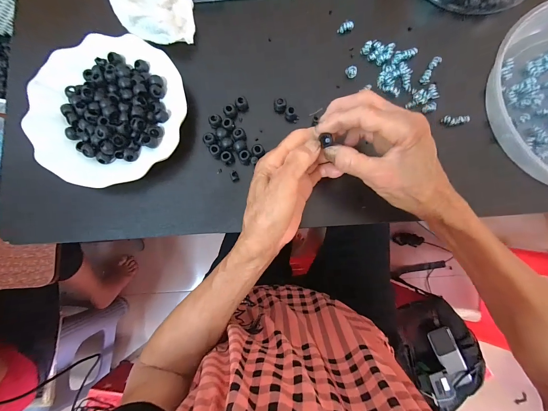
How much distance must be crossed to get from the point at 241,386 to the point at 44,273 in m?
0.540

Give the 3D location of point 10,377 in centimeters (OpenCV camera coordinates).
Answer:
(-52.9, 34.6, 52.4)

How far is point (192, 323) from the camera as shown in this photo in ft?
0.924

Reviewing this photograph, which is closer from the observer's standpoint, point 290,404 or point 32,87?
point 290,404

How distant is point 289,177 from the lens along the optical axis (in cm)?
22.7

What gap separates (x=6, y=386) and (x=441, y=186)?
83.9 cm

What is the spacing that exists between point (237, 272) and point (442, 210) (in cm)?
19.6

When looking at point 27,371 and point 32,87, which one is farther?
point 27,371

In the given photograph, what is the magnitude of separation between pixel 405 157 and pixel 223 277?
20.2 cm

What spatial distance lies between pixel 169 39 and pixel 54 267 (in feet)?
1.675

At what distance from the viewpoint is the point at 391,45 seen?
32.1 cm

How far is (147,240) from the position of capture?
1.075m

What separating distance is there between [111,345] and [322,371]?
3.338ft

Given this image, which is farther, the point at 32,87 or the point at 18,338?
the point at 18,338

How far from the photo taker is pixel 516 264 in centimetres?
22.7

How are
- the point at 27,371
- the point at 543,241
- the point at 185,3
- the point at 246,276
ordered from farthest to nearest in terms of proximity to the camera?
1. the point at 543,241
2. the point at 27,371
3. the point at 185,3
4. the point at 246,276

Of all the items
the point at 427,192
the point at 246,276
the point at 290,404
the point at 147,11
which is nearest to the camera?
the point at 290,404

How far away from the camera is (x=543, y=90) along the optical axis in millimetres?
308

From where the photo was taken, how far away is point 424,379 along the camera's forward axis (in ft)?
2.004

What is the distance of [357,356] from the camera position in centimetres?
27.4

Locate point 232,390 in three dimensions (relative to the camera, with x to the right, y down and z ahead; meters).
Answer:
(-0.032, 0.141, 0.199)

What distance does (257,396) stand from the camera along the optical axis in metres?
0.208

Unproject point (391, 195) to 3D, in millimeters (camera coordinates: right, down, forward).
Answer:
(102, -8, 227)
